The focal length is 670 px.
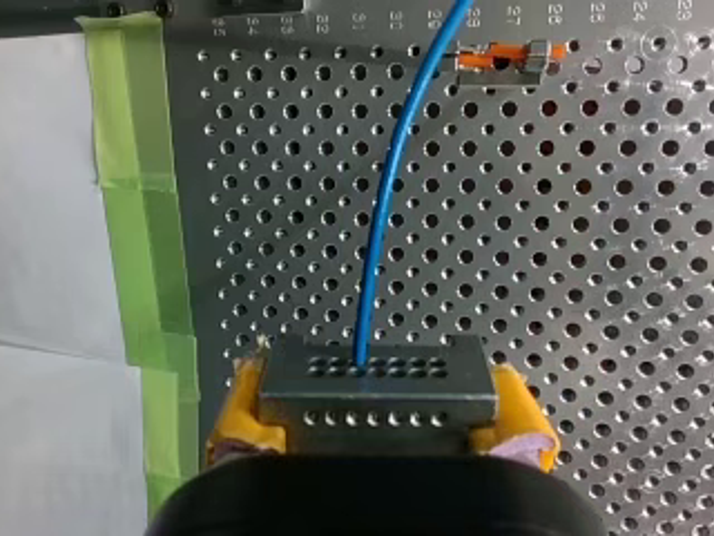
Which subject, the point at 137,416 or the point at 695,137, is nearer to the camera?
the point at 695,137

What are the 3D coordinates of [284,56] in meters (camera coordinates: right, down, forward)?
(-0.040, -0.116, 0.374)

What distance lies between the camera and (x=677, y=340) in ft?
1.191

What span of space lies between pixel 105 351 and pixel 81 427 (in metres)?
0.069

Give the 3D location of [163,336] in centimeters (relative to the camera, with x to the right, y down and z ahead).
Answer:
(-12.6, 4.4, 44.0)

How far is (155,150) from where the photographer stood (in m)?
0.406

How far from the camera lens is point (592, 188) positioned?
353 millimetres

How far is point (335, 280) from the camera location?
16.02 inches

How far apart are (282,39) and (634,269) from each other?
22.7cm

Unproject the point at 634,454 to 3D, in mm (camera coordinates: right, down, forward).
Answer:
(161, 108, 385)

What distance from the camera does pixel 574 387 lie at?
1.257 ft

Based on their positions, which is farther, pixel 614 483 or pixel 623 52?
pixel 614 483

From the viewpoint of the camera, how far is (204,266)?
0.419 m

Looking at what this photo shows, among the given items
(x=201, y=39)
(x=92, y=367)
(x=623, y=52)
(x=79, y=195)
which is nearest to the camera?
(x=623, y=52)

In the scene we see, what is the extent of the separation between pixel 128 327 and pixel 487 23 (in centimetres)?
28.9

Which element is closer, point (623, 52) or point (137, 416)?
point (623, 52)

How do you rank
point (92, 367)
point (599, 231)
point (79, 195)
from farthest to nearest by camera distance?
point (92, 367) > point (79, 195) > point (599, 231)

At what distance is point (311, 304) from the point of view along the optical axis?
409 millimetres

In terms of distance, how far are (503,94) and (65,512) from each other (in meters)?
0.437

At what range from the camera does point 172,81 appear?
1.289ft

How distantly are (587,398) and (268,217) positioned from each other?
215mm

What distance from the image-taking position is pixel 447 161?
1.206ft

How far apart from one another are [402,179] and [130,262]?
0.184 metres
